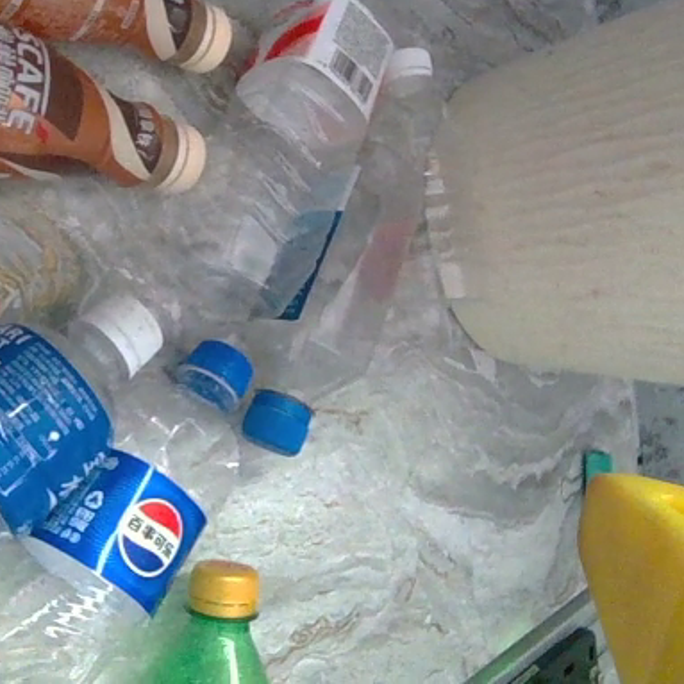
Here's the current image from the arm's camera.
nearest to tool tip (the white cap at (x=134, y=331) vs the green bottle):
white cap
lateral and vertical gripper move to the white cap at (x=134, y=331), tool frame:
left: 5.4 cm, then down: 7.0 cm
